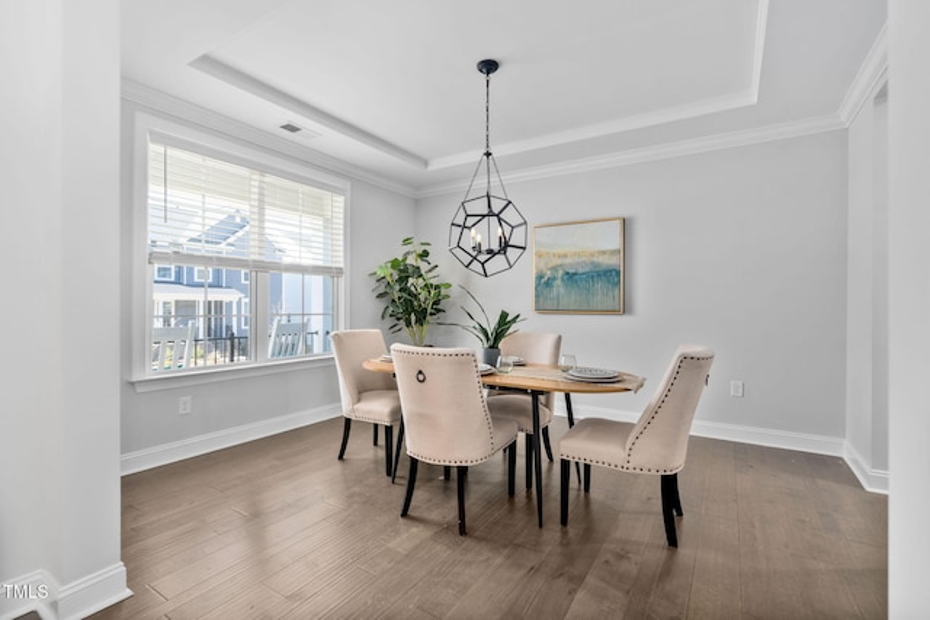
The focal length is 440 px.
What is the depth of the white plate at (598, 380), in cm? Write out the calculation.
Endpoints: (571, 381), (623, 379)
Physical size ≈ 27.5 cm
Size in the image = √((623 − 571)² + (381 − 379)²) = 52 px
Depth = focal length × physical size / size in the image = 440 × 27.5 / 52 = 232.7 cm
